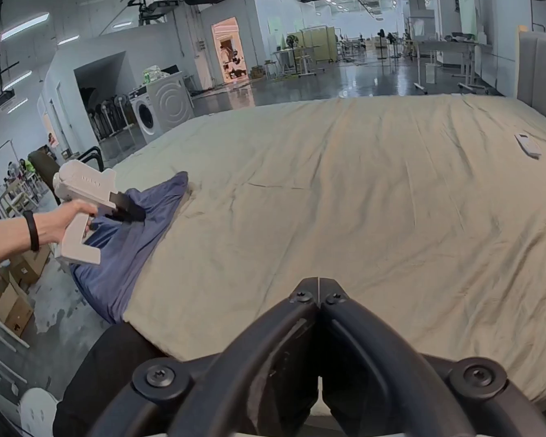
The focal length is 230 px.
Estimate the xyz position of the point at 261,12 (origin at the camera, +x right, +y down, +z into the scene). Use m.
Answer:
(-0.694, -6.024, 5.062)

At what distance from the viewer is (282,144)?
0.67 metres

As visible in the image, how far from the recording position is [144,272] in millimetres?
403

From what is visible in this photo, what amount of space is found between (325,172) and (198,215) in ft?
0.97

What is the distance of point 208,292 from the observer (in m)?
0.34

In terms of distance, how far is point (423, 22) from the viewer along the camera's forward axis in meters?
3.81

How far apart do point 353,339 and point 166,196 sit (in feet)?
1.98

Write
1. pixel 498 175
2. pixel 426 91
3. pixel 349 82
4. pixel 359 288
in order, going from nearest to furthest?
pixel 359 288 → pixel 498 175 → pixel 426 91 → pixel 349 82

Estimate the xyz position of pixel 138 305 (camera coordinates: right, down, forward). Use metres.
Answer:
(-0.234, 0.154, 0.346)

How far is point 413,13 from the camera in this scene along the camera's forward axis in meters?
3.85

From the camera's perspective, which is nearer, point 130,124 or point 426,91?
point 426,91

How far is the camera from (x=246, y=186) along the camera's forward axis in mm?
538

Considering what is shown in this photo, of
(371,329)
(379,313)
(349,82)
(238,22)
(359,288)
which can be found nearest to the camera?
(371,329)

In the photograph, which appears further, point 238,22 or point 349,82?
point 238,22

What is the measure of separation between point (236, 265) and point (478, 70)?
15.858ft

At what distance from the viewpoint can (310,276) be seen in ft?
1.04

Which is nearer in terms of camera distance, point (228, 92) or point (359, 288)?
point (359, 288)

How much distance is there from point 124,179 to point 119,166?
0.29 metres

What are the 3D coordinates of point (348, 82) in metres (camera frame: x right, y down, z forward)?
(1.334, -2.518, 3.600)

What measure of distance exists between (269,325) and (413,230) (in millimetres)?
319

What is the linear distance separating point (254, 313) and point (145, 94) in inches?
114.74

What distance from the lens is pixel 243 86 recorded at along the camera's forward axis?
5748 mm

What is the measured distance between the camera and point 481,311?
186 millimetres
